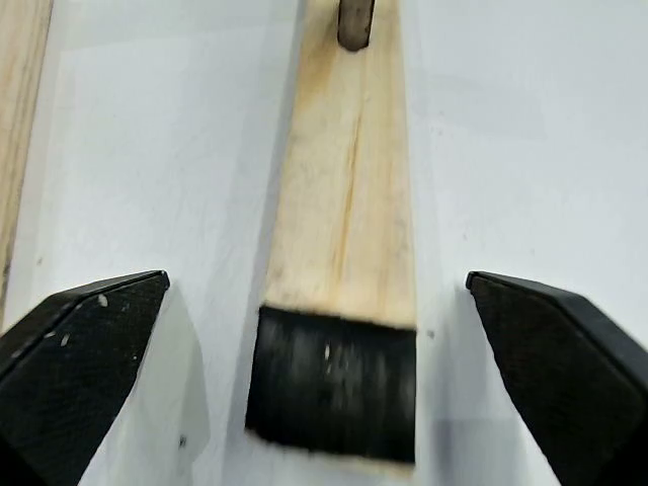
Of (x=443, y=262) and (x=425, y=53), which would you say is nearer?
(x=443, y=262)

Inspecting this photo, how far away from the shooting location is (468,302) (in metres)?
0.103

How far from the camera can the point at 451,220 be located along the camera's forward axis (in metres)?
0.113

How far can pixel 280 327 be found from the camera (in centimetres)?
8.4

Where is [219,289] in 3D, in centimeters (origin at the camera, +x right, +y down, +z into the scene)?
(-3.4, 0.9, 10.2)

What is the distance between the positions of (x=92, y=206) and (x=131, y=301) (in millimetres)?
55

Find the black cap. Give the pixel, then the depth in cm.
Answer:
(332, 384), 7.8 cm

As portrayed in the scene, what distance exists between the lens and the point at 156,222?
0.363 feet

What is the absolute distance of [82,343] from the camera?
2.52 inches

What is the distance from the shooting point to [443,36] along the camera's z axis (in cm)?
14.2

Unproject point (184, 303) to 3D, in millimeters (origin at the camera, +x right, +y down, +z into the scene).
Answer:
(-44, 13, 101)

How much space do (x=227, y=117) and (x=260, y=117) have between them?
0.044 ft

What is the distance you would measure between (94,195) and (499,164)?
155 mm

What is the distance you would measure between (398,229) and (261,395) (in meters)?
0.062

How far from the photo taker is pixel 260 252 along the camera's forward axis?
106mm

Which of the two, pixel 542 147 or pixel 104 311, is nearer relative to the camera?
pixel 104 311

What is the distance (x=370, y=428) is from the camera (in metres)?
0.076

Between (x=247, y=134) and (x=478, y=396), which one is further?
(x=247, y=134)
